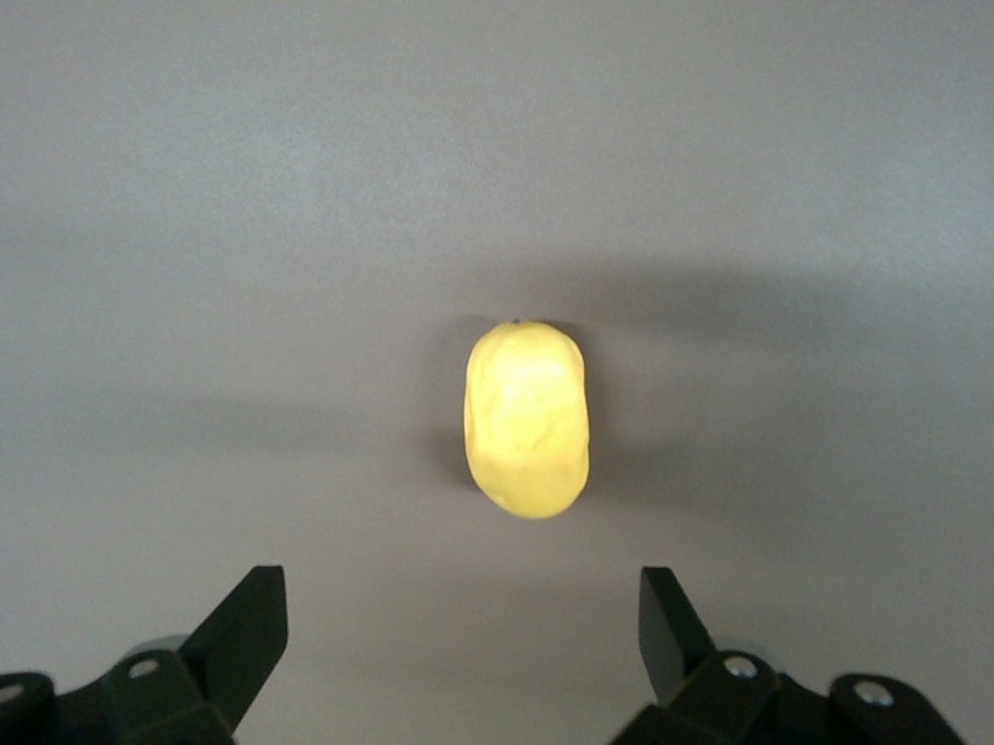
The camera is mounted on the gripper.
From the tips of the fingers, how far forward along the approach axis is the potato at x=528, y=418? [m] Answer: 0.052 m
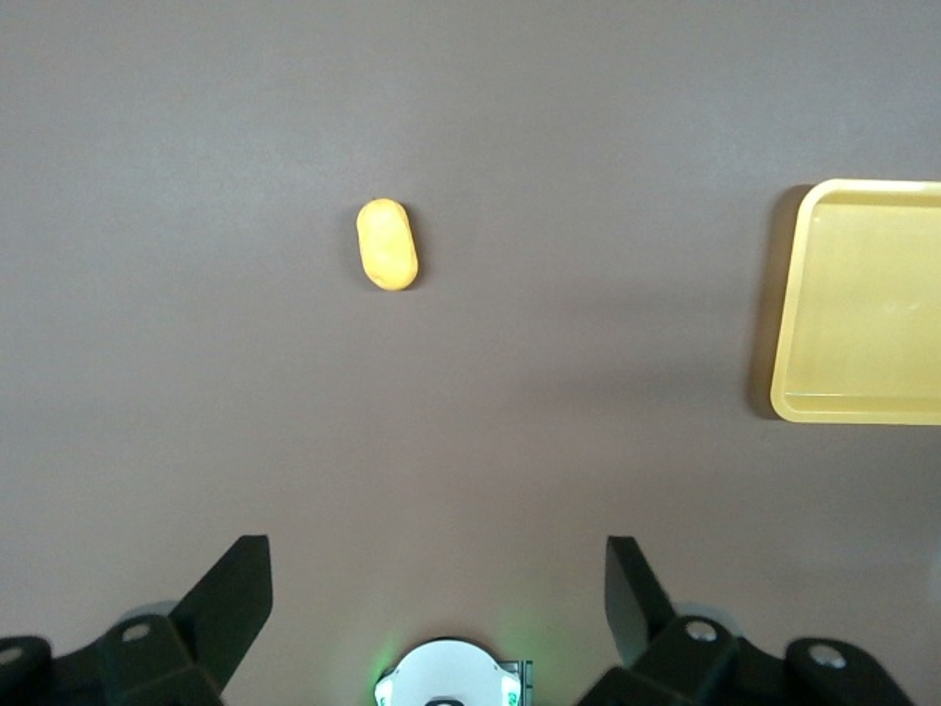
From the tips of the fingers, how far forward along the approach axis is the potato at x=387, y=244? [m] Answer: 0.383 m
